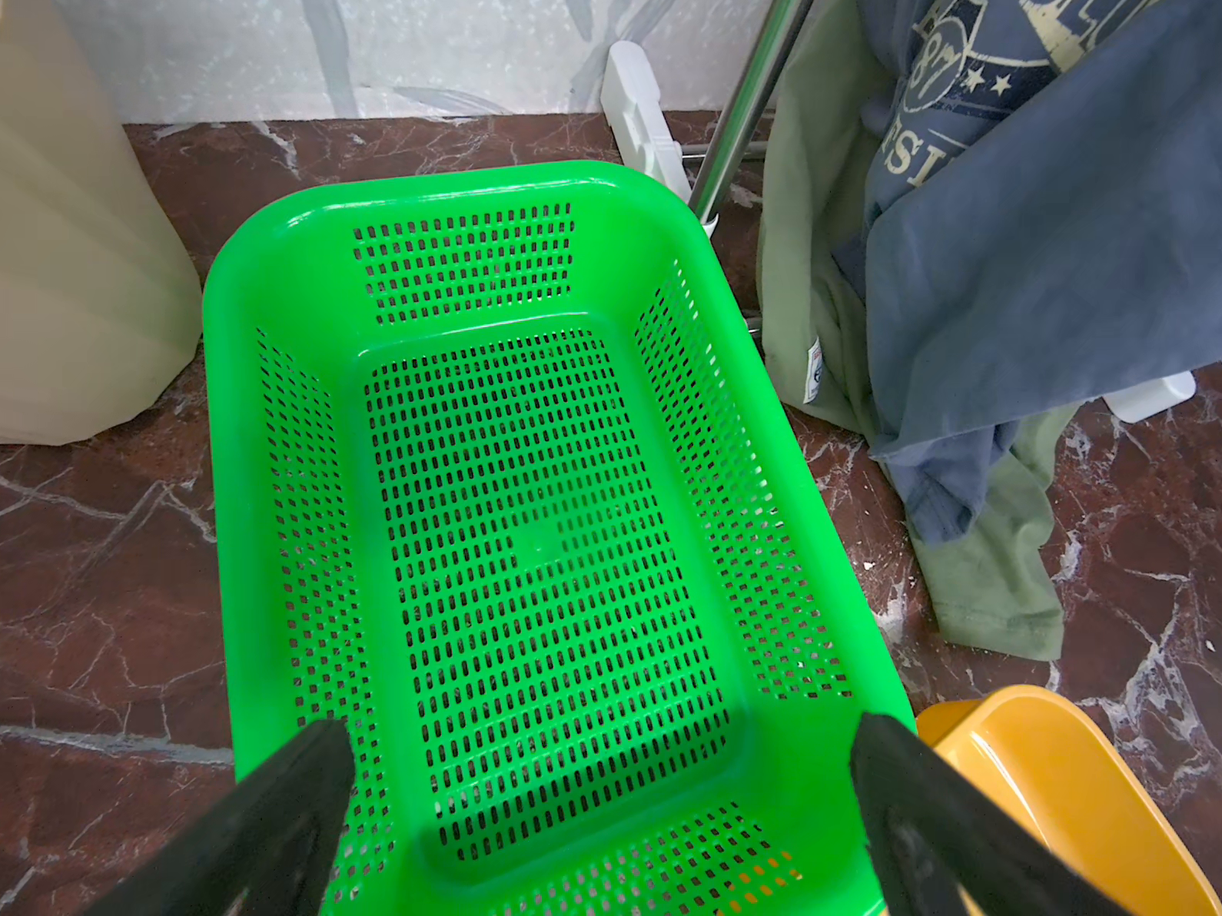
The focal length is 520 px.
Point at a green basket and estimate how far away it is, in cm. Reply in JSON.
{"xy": [534, 568], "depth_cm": 31.6}
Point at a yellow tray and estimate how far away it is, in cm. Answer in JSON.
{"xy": [1021, 741], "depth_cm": 30.6}
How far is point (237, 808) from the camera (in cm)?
7.2
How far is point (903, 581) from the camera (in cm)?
36.0
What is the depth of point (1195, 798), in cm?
34.0
